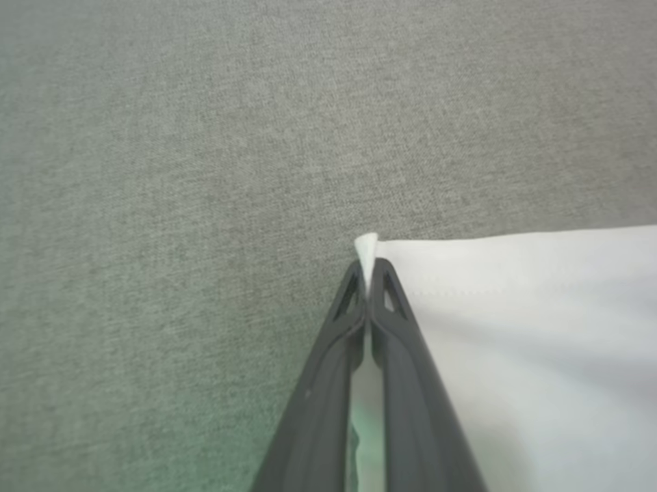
What depth does the camera see the white cloth at column 575, row 328 at? Answer: Depth: 0.092 m.
Which of the point at column 466, row 124 and the point at column 583, row 326 is the camera farther from? Answer: That's the point at column 466, row 124.
How far is the point at column 358, row 186 from where the picture was taken? Answer: Approximately 0.121 m.
What distance separates the point at column 61, row 150 from the camera? Answer: Maybe 0.142 m.
The point at column 175, row 380: more than 0.05 m from the lens or not? Answer: Yep.
what is distance of the point at column 502, row 353 to the camera Answer: Depth: 0.093 m.
Check whether the distance from the camera to the point at column 510, row 228 exceeds 0.2 m. Answer: Nope.
How far apart, point to point, are the white cloth at column 575, row 328 and the point at column 510, row 228? Answer: 0.038 m
